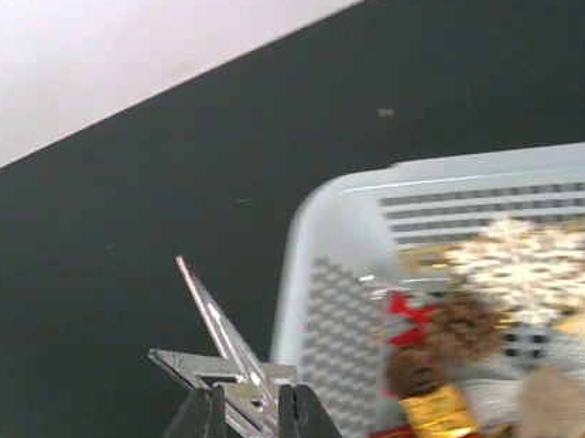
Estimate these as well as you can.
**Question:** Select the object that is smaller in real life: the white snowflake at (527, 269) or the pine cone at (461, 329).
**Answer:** The pine cone.

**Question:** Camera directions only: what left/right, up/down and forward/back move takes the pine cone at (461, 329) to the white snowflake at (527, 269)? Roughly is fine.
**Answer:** Right 40mm, then up 38mm, then back 3mm.

